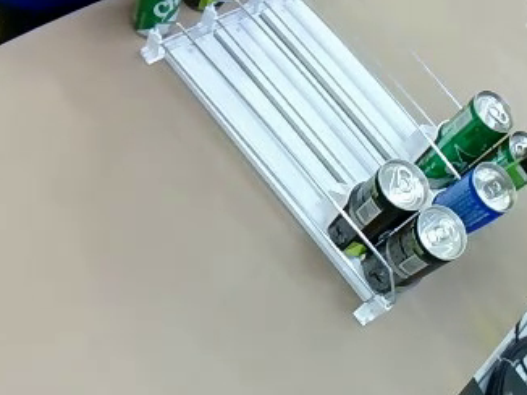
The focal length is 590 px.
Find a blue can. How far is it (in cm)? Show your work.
Location: (482, 195)
Opposite edges: (463, 177), (495, 220)
Apparent size = sqrt((495 - 463)^2 + (220 - 177)^2) = 54 px
True size ≈ 5.0 cm
Distance = focal length * true size / apparent size = 590 * 5.0 / 54 = 54.6 cm
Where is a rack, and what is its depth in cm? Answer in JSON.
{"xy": [311, 110], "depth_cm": 64.8}
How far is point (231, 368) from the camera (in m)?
0.528
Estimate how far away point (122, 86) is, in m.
0.581
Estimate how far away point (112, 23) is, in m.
0.603
